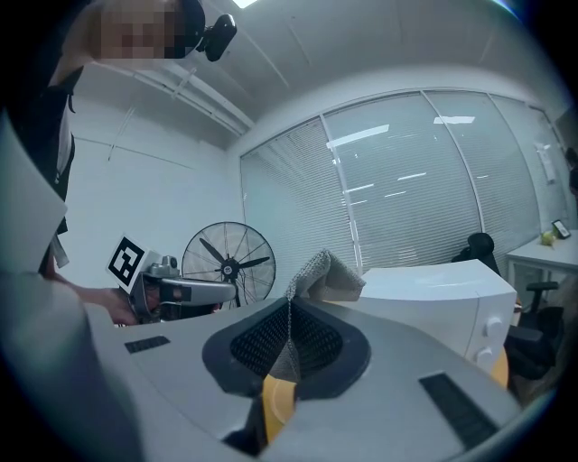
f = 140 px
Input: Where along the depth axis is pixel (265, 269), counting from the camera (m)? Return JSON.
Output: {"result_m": 1.116}
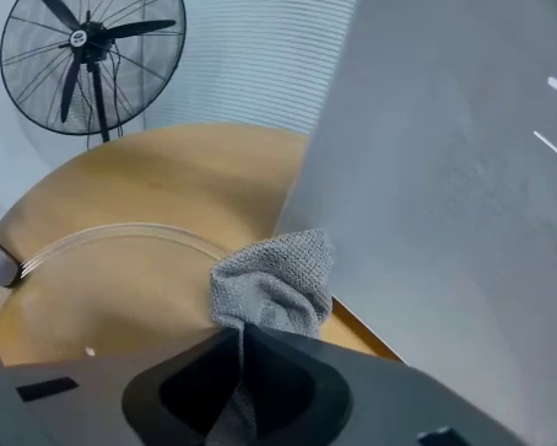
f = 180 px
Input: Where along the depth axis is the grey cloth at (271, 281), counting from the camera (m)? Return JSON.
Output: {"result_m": 0.102}
